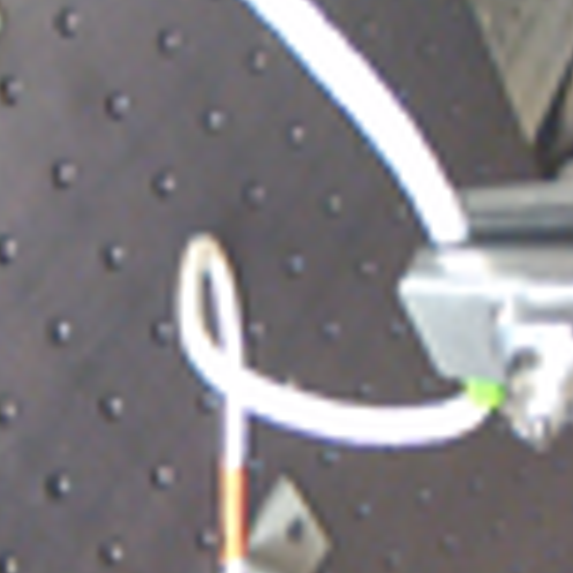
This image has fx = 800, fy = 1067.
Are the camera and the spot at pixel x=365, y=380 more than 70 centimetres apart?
No.
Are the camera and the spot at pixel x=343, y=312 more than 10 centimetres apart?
Yes.
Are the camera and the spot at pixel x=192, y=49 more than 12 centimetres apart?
Yes.
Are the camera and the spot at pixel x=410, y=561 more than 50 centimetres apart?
No.
